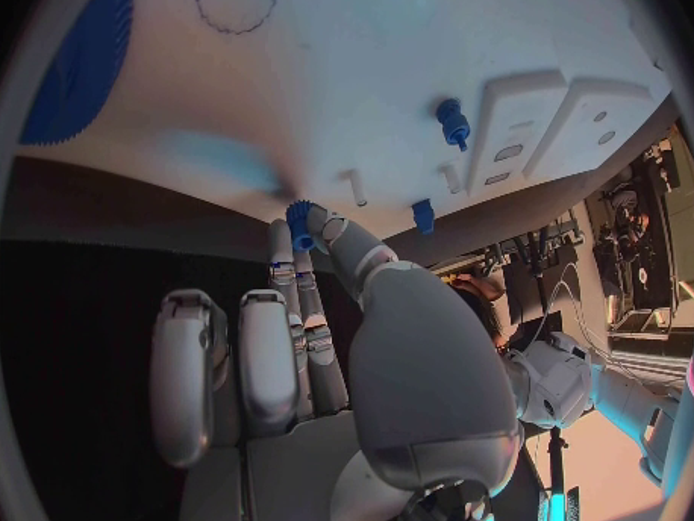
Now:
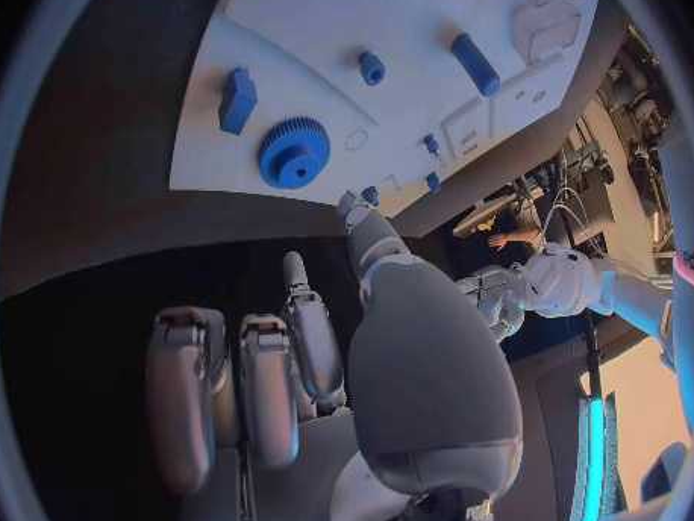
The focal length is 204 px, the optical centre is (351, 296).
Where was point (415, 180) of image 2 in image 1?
[393, 204]
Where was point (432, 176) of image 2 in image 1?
[423, 206]
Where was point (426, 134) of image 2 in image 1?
[449, 95]
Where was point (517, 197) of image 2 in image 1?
[485, 259]
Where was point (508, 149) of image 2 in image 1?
[523, 202]
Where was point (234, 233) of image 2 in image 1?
[53, 229]
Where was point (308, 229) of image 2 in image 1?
[192, 243]
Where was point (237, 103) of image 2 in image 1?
moved
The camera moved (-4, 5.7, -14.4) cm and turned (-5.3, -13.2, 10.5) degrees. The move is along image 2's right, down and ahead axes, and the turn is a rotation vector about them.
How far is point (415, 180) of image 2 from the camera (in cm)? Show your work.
Same point in image 1: (393, 204)
Lens distortion: too large to triangulate
Depth by eye ≈ 30.5 cm
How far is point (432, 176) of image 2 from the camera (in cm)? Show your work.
Same point in image 1: (423, 206)
Lens distortion: too large to triangulate
Depth by eye ≈ 29.8 cm
